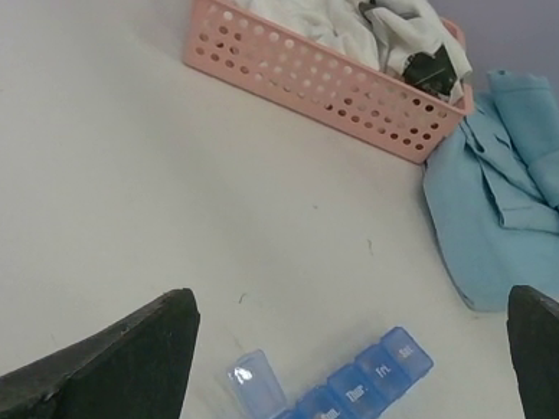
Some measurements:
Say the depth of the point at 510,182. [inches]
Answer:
23.6
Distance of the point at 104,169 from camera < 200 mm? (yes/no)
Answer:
no
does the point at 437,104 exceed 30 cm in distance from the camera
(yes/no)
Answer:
yes
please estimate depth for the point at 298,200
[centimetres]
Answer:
49.5
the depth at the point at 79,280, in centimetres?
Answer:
37.6
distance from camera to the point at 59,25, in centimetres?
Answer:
54.2
